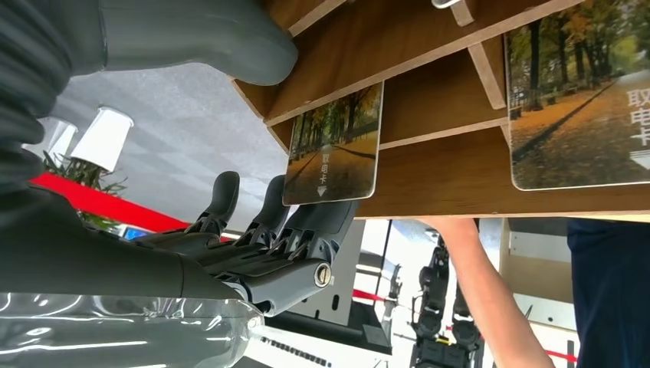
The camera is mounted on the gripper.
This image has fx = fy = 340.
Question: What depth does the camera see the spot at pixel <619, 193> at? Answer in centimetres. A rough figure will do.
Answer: Its depth is about 8 cm.

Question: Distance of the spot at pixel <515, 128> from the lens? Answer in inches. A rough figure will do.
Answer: Its depth is about 3 in.

